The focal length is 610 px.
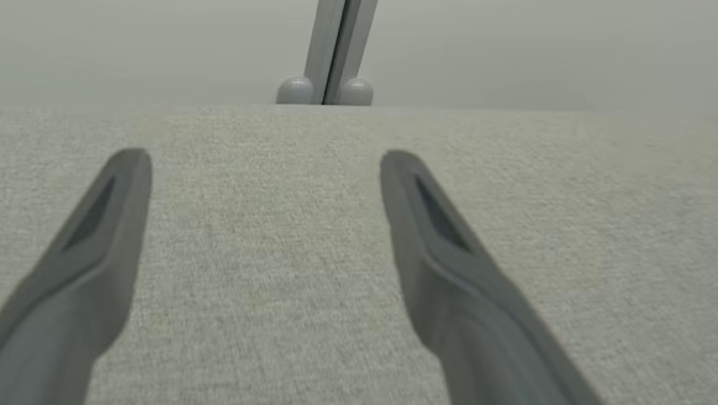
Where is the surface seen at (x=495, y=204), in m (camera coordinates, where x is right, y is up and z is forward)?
(0.061, 0.000, 0.286)

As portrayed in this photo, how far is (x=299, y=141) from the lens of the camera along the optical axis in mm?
306

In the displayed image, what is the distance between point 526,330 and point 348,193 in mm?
199

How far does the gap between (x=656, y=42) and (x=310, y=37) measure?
0.447m

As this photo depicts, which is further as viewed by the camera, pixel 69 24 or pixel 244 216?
pixel 69 24

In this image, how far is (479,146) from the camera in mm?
340

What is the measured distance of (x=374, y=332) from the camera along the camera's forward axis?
205mm

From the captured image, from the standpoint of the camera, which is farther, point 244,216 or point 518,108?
point 518,108

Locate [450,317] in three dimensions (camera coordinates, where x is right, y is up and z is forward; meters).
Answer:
(0.011, -0.014, 0.081)

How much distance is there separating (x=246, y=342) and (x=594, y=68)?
695mm

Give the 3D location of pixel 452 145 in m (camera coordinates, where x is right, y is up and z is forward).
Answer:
(0.050, 0.031, 0.334)

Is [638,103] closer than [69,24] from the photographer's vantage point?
No

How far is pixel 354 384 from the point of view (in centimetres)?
18.7

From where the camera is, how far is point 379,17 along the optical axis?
63.1cm

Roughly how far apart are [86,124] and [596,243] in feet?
0.793

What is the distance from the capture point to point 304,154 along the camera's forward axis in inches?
11.51

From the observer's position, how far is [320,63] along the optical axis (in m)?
0.638

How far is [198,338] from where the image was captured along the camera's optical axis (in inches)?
7.36

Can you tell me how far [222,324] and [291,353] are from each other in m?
0.024

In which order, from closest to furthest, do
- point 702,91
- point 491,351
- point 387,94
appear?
point 491,351 → point 387,94 → point 702,91

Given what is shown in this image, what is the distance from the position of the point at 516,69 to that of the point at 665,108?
25.2 cm

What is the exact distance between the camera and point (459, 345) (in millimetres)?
78

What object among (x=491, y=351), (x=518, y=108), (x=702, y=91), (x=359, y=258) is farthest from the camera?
(x=702, y=91)
